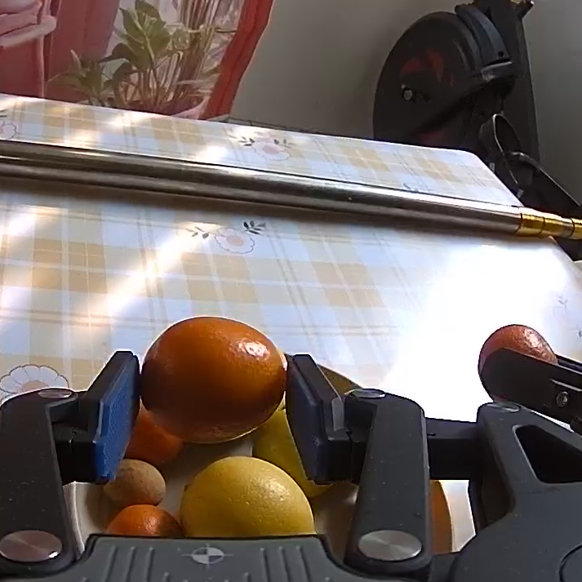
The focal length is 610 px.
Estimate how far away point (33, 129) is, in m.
0.518
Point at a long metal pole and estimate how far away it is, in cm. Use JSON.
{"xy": [74, 166], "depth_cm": 45.3}
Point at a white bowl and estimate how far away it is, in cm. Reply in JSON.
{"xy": [86, 511], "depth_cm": 24.8}
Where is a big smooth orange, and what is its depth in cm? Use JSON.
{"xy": [215, 378], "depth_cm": 13.4}
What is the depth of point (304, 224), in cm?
50.7
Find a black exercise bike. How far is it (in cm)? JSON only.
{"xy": [490, 54], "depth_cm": 119.3}
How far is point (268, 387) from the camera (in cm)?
13.8
